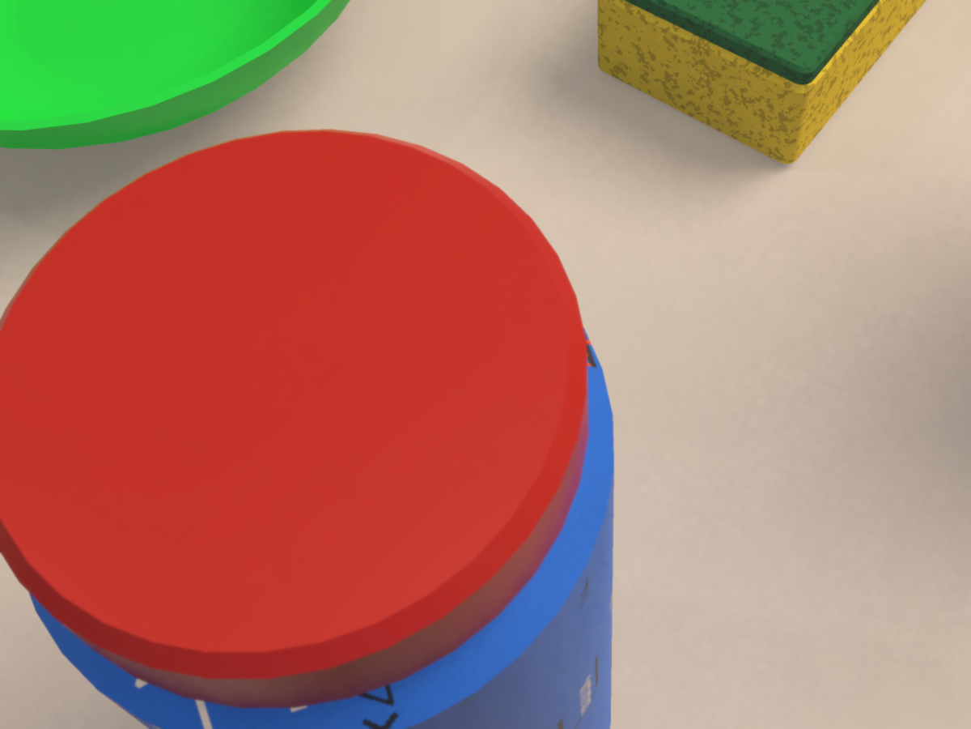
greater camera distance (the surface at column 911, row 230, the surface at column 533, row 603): the surface at column 911, row 230
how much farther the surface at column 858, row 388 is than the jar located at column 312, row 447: 167 mm
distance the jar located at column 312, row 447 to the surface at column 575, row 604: 38 mm
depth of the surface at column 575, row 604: 146 mm
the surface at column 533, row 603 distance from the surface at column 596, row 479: 17 mm
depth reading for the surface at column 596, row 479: 144 mm
